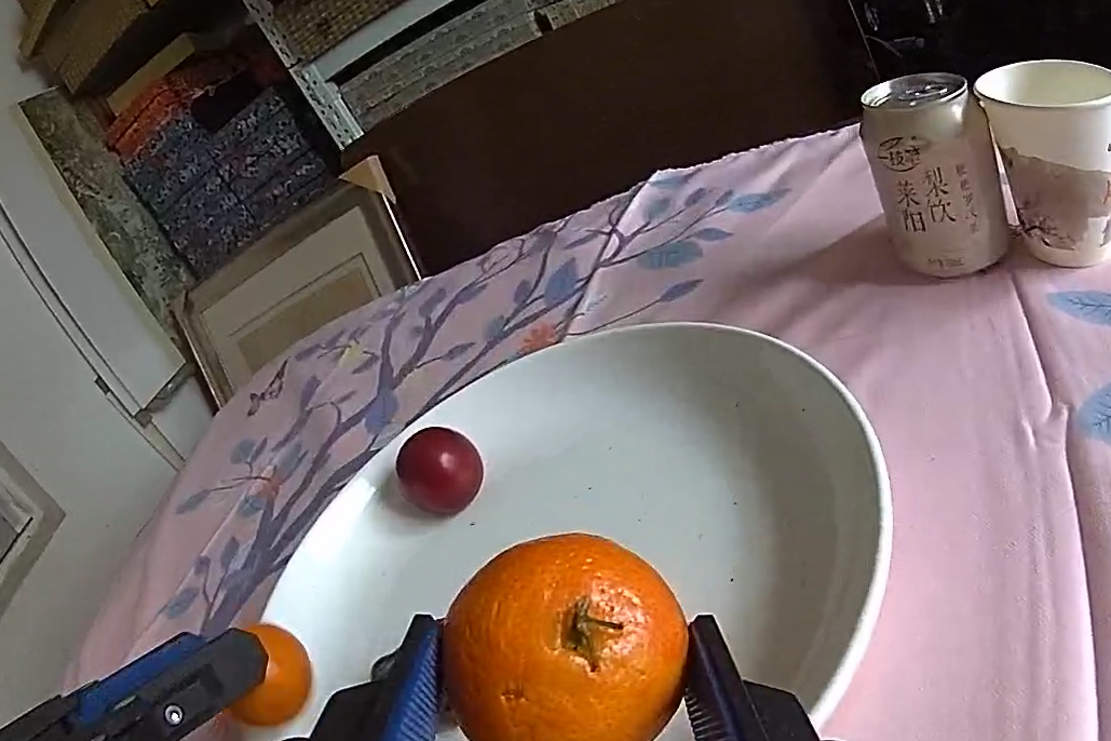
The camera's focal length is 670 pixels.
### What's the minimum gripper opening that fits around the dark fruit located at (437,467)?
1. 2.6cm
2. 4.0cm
2

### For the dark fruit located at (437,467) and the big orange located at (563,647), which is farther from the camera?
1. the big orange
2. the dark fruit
2

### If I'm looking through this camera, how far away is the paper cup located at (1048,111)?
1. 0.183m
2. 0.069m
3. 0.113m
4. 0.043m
1

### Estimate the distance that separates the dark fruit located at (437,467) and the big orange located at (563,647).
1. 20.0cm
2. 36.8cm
1

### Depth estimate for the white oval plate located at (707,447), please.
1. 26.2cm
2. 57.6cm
1

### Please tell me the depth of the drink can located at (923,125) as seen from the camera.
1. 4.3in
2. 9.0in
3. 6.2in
2

